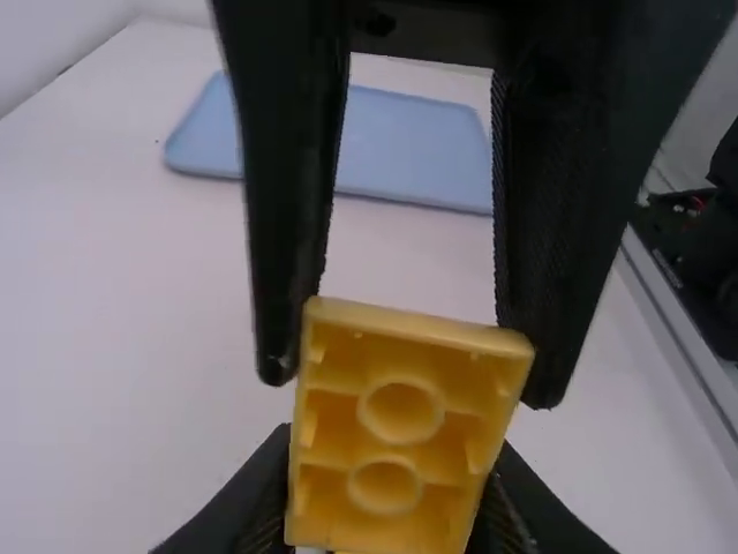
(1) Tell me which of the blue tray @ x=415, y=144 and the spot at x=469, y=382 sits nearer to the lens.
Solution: the spot at x=469, y=382
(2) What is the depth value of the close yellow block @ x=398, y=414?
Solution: 3in
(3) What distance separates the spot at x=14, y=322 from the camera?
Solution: 12in
